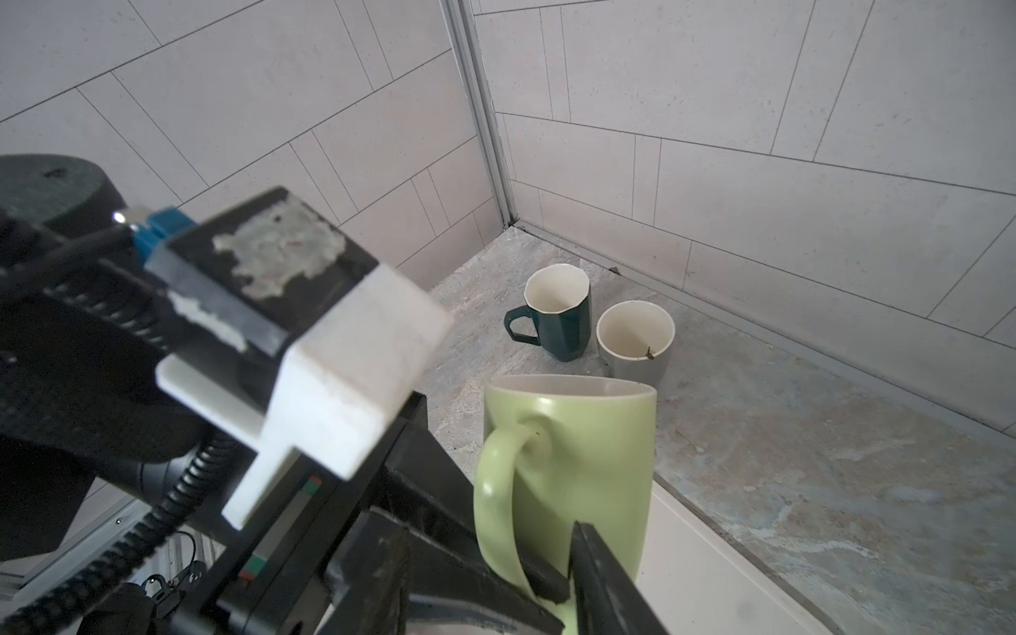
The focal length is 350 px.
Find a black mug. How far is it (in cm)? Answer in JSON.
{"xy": [559, 318], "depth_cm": 43.7}
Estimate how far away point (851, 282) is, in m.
0.381
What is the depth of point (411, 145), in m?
0.624
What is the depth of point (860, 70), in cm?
28.9
